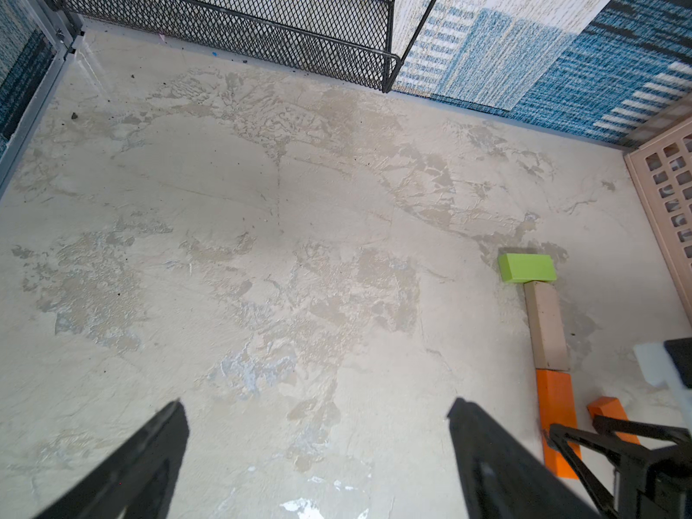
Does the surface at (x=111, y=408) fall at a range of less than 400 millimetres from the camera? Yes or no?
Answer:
yes
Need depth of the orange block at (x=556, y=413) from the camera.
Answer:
306 millimetres
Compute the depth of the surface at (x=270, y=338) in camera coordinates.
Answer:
272 millimetres
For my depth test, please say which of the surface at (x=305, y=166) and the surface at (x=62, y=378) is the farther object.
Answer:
the surface at (x=305, y=166)
